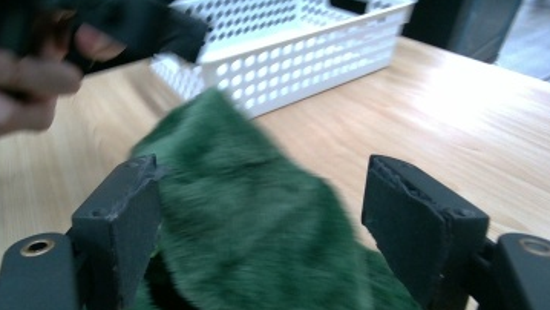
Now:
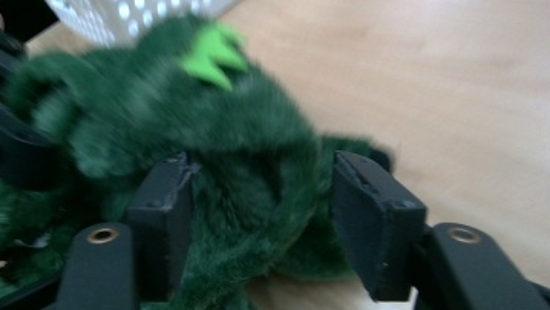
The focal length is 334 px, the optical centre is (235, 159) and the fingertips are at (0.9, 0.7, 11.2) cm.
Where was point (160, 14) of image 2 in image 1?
[247, 93]
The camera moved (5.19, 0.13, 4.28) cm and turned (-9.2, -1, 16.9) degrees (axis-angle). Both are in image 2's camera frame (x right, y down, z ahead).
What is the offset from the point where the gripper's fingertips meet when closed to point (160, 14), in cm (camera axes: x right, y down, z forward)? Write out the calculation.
In image 1: (247, 93)
Lens distortion: small
Corrected for the turn = (247, 93) rotated by (9.2, 1, -16.9) degrees = (225, 34)
Disparity in x = 225 - 160 = 65 px
Pixels from centre = 225 - 235 = -10 px
Depth = (focal length · move right - pixels from centre · move ahead) / disparity = (334 · 5.19 - (-10) · 4.28) / 65 = (1733.46 - (-42.8)) / 65 = 1776.26 / 65 = 27.3 cm
Right of the camera = (x - centre x) · depth / focal length = (160 - 235) · 27.3 / 334 = -6.1 cm
Down from the camera = (y - centre y) · depth / focal length = (14 - 159) · 27.3 / 334 = -11.9 cm
Offset = (right, down, depth) - fingertips = (-6.1, -11.9, 27.3) - (0.9, 0.7, 11.2) = (-7.0, -12.6, 16.1) cm
Between the fingers? no
